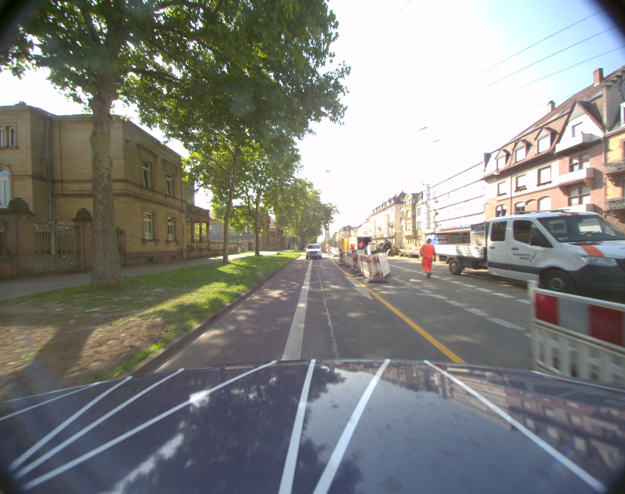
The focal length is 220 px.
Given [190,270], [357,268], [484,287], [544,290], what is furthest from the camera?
[190,270]

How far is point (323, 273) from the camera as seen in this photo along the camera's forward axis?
13.4 metres

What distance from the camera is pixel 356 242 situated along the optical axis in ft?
102

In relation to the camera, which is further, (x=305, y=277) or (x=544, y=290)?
(x=305, y=277)

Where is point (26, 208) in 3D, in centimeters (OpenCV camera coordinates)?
(-1222, -172, 933)

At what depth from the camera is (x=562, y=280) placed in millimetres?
5258

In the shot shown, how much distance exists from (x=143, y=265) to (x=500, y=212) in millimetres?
44879

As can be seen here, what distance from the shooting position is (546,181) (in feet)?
87.0

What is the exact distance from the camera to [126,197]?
14.2m

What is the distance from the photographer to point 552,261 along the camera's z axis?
18.0 ft

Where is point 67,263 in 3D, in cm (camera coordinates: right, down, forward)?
(-1237, 70, 1103)

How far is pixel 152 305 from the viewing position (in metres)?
5.79

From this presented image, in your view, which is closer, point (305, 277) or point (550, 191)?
point (305, 277)

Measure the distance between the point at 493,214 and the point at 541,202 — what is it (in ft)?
23.0

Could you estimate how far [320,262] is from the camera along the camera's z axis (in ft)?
67.9

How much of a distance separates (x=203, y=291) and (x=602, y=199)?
35.1 meters

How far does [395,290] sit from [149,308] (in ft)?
23.8

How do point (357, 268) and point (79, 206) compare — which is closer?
point (357, 268)

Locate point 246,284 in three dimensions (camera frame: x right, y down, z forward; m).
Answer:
(-2.73, 1.41, 8.88)

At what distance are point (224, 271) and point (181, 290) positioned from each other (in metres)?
5.13

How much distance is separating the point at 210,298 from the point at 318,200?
203ft

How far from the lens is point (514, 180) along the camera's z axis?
3053cm

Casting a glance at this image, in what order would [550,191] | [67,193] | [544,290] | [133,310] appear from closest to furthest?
[133,310] → [544,290] → [67,193] → [550,191]
